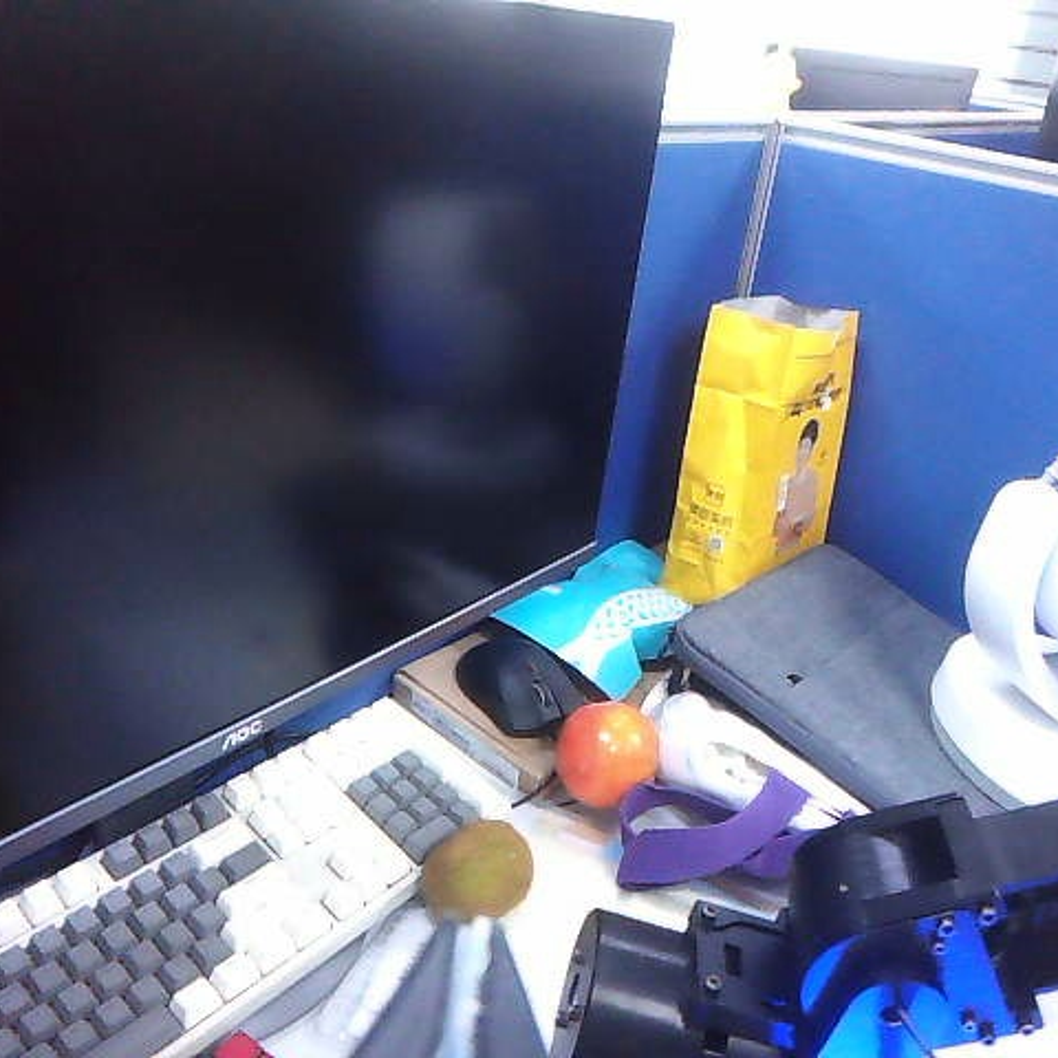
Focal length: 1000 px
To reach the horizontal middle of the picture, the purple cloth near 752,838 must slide left.
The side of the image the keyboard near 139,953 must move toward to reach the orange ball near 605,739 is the right.
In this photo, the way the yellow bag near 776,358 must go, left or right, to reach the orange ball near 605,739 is left.
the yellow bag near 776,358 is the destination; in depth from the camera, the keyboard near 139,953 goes farther
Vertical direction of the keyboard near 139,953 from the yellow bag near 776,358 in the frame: down
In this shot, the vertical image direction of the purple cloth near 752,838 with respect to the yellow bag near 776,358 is down.
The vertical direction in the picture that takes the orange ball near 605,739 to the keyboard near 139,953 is down.
